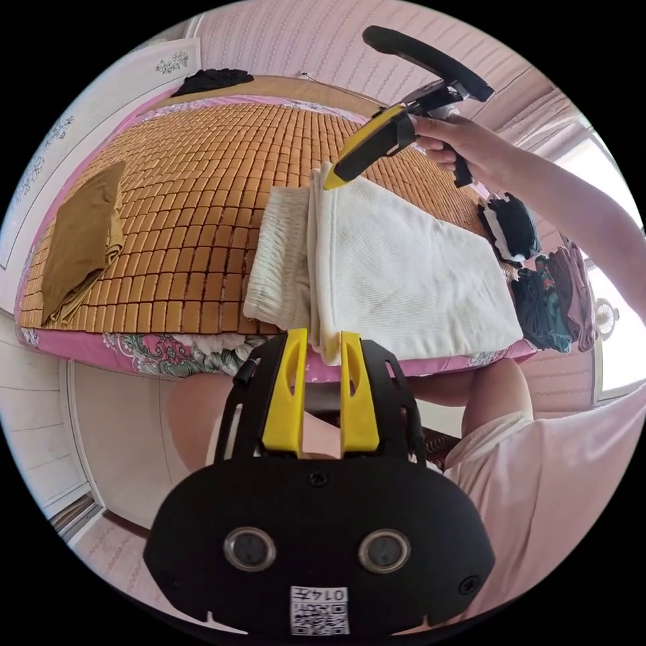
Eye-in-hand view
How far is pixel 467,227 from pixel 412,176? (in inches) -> 11.4 in
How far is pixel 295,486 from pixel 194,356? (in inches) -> 10.6 in
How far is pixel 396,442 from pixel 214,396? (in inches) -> 9.5 in
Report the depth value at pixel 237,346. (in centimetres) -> 25.2 cm
